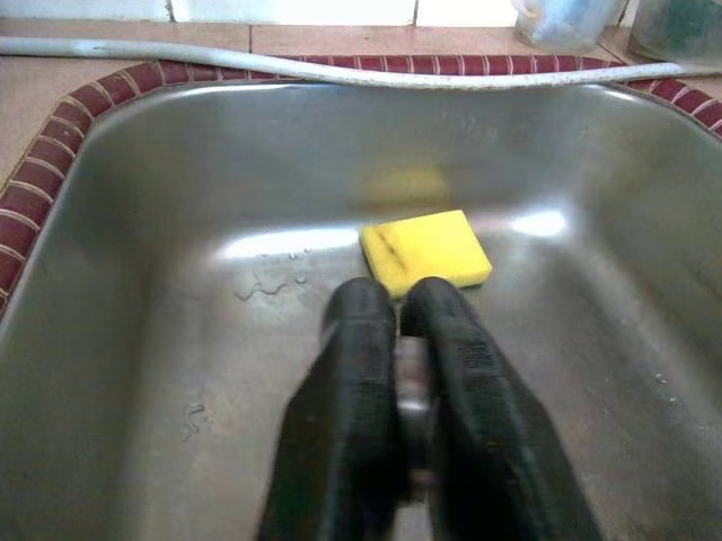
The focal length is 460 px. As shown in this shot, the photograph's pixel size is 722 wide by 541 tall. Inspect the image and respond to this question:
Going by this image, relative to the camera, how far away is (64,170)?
0.221 meters

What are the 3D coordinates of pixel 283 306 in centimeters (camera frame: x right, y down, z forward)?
(-6.3, 3.0, 35.9)

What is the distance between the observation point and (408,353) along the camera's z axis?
0.074 m

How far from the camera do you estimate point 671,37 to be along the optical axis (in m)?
0.316

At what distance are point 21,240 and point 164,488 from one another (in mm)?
150

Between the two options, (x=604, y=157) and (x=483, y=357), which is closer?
(x=483, y=357)

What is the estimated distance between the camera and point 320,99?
30.9 centimetres

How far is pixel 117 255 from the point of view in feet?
0.859

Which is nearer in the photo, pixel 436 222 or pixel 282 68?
pixel 282 68

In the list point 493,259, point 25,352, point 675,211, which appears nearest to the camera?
point 25,352

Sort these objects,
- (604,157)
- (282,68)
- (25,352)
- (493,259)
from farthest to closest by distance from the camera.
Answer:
(493,259) → (604,157) → (282,68) → (25,352)

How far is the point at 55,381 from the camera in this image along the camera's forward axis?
185 mm

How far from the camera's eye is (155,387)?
0.277 meters

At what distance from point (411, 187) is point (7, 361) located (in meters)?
0.290

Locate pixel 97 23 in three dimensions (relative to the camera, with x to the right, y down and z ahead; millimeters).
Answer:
(-186, -170, 315)

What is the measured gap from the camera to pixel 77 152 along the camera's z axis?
9.24 inches

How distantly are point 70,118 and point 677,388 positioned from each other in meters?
0.418

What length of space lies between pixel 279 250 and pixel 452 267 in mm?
143

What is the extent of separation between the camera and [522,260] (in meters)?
0.404

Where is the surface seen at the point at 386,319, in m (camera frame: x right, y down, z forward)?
(0.004, 0.010, 0.084)

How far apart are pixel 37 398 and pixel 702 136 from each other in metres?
0.397

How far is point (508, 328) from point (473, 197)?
11.7 cm
